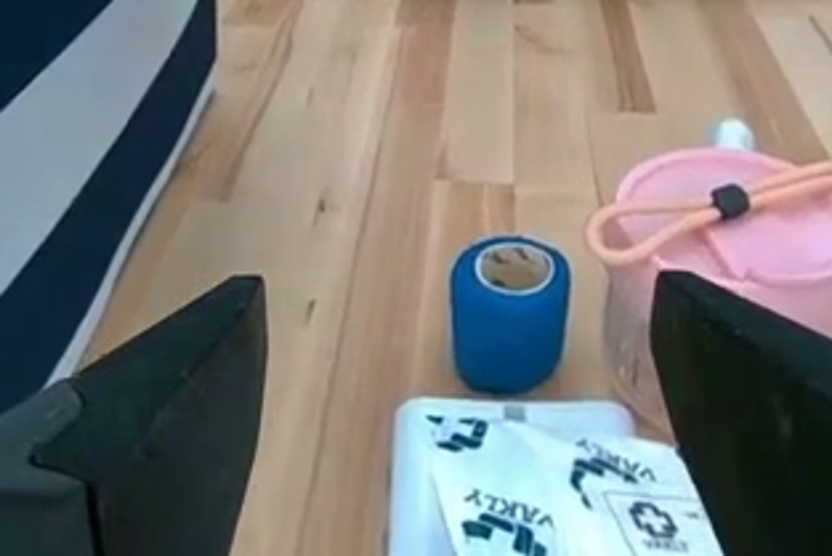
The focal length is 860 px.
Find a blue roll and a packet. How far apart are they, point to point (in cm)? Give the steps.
Blue roll: pixel (509, 315), depth: about 33.8 cm
Packet: pixel (556, 525), depth: about 21.7 cm
Gap across the image: about 3.3 cm
Depth gap = 33.8 - 21.7 = 12.1 cm
Straight-line distance = sqrt(gap across the image^2 + depth gap^2) = sqrt(3.3^2 + 12.1^2) = 12.5 cm
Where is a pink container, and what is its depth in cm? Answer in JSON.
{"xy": [742, 240], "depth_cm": 30.3}
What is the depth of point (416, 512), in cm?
28.4
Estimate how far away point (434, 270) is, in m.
0.43
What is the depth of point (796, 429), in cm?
7.4
